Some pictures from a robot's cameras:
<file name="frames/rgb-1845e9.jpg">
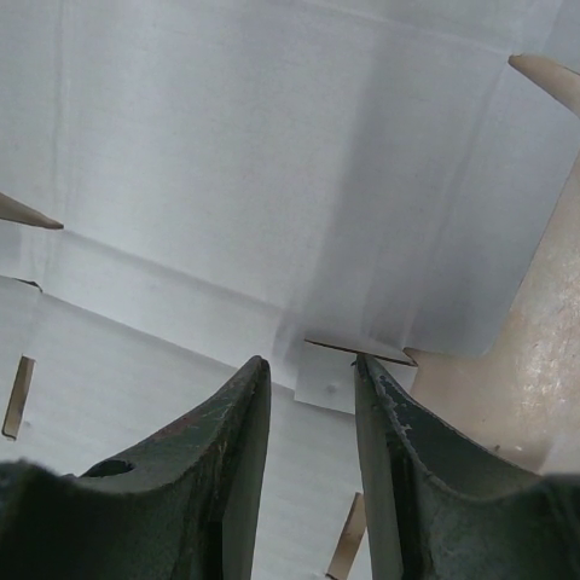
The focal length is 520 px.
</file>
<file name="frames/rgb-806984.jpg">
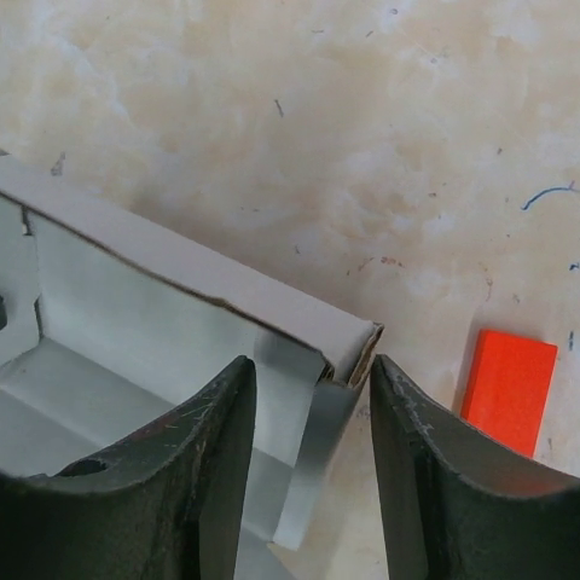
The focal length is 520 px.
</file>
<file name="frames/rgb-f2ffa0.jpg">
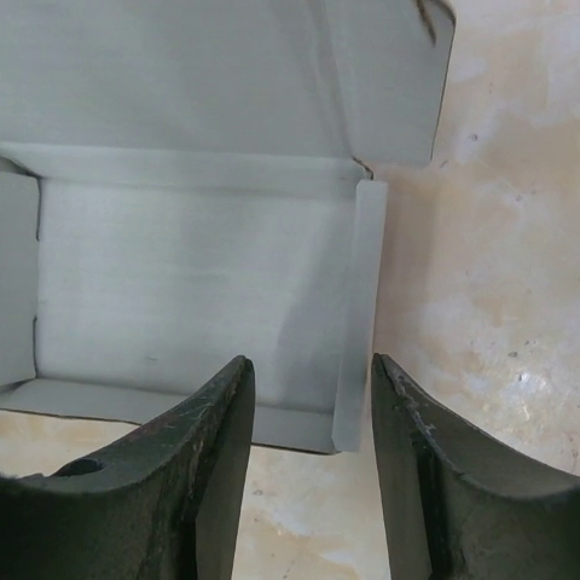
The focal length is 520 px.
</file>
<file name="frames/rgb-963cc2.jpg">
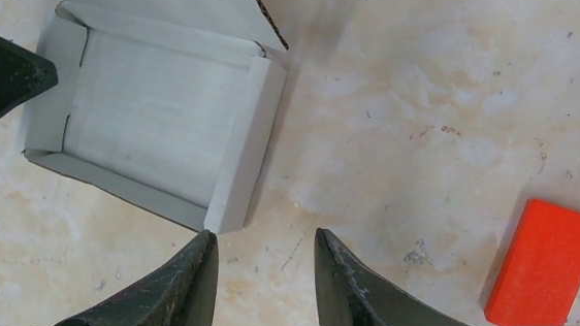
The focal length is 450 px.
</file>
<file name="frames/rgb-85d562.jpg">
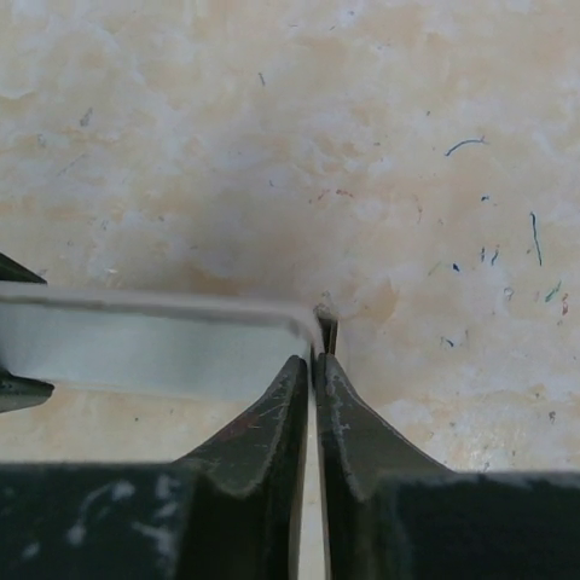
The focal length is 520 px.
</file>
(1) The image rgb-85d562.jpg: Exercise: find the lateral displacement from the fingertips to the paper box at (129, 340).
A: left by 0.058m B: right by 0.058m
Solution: A
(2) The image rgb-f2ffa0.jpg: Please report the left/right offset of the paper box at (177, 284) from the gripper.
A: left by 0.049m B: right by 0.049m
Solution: A
